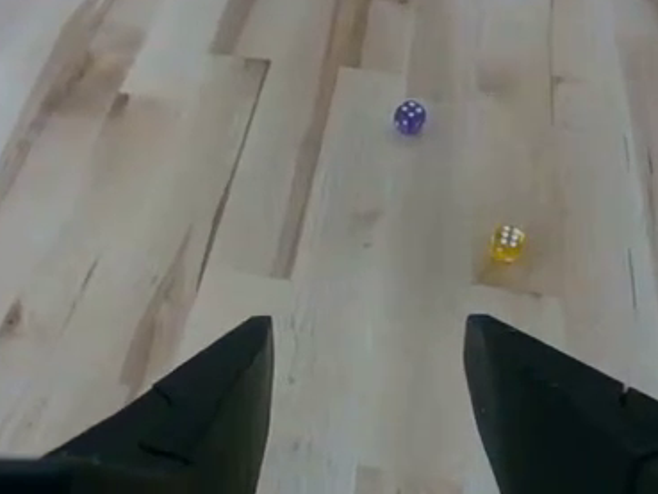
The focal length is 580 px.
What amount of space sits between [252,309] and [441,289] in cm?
9.2

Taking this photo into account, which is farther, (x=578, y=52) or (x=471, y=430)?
(x=578, y=52)

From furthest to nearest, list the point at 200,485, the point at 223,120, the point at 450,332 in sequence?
the point at 223,120 → the point at 450,332 → the point at 200,485

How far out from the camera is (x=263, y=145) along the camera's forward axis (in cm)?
33.0

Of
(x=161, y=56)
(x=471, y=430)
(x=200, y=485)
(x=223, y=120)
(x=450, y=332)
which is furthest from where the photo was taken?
(x=161, y=56)

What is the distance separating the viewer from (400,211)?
0.307m

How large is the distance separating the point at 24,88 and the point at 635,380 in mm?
376

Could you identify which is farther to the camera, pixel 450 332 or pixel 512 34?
pixel 512 34

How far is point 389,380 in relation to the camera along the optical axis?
25.8 cm

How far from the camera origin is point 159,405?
7.0 centimetres

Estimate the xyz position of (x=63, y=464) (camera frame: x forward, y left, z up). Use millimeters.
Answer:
(37, 17, -14)

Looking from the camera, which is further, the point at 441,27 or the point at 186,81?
the point at 441,27

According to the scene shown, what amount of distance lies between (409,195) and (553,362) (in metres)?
0.233

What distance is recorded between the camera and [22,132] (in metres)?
0.334

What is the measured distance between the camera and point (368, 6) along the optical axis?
39.7cm

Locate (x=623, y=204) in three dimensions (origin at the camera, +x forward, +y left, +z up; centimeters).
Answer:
(31.0, -15.8, 2.3)

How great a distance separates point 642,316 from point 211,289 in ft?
0.679

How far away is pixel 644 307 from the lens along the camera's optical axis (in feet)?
0.911

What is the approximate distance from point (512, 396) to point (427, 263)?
0.205 meters

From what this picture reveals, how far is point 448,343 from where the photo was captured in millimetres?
268

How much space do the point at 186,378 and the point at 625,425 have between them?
54mm

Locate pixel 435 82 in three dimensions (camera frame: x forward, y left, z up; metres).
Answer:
(0.358, -0.066, 0.102)

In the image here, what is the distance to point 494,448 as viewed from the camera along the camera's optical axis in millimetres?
94
